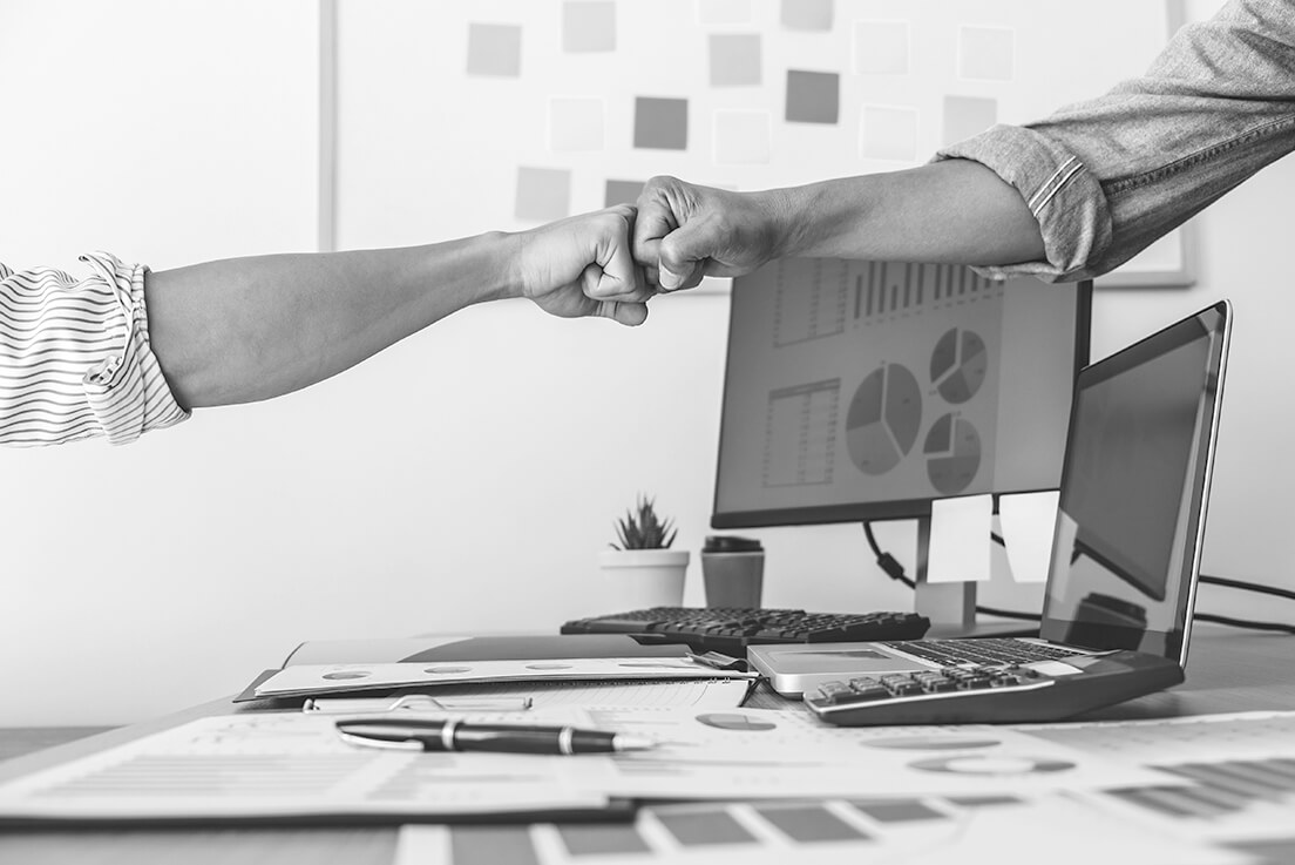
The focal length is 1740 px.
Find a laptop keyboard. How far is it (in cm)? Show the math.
Location: (981, 650)
Opposite edges: (887, 644), (1086, 653)
Apparent size = sqrt((1086 - 887)^2 + (653 - 644)^2) = 199 px
Physical size ≈ 12.7 cm
Distance from the camera = focal length * physical size / apparent size = 1740 * 12.7 / 199 = 111.0 cm
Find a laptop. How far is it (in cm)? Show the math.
Location: (1095, 522)
Opposite edges: (784, 693), (1231, 331)
Apparent size = sqrt((1231 - 784)^2 + (693 - 331)^2) = 575 px
Physical size ≈ 36.5 cm
Distance from the camera = focal length * physical size / apparent size = 1740 * 36.5 / 575 = 110.5 cm
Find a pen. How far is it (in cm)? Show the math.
Location: (482, 736)
Opposite edges: (337, 730), (652, 743)
Apparent size = sqrt((652 - 337)^2 + (743 - 730)^2) = 315 px
Physical size ≈ 15.3 cm
Distance from the camera = focal length * physical size / apparent size = 1740 * 15.3 / 315 = 84.5 cm
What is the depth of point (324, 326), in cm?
131.4
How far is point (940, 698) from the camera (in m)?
0.917
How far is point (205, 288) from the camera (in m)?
1.254
